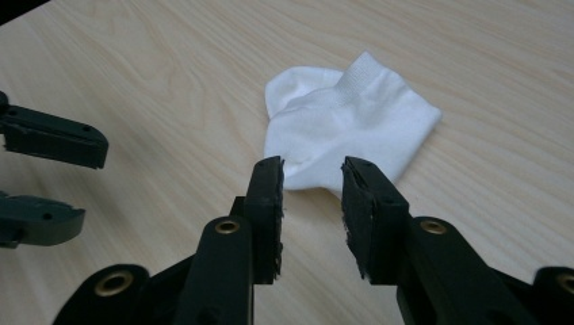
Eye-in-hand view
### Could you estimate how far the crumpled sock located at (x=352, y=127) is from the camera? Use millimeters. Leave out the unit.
170

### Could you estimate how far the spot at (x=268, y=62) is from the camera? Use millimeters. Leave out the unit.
222

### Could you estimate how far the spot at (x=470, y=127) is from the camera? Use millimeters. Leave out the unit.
181

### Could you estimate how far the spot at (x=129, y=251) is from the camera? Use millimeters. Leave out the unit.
164

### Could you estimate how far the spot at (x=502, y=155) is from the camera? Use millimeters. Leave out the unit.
171

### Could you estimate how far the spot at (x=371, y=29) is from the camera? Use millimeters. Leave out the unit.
228

